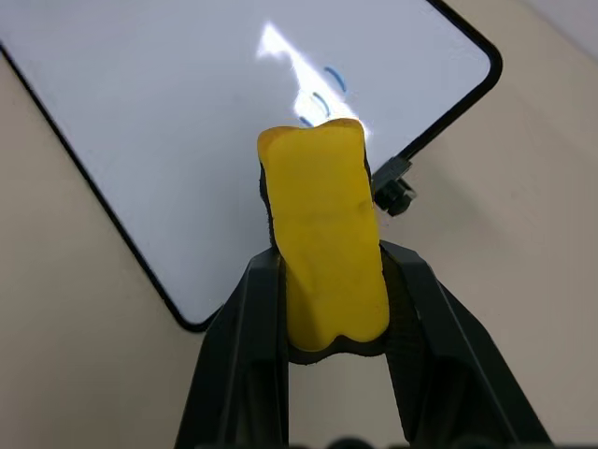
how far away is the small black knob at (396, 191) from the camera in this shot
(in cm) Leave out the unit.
16.5

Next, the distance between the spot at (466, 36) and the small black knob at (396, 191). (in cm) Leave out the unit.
7.4

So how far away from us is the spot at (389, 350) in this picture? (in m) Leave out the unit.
0.081

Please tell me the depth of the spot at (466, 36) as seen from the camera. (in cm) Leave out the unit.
16.0

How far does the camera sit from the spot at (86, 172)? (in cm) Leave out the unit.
20.1

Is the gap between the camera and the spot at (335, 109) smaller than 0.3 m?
yes

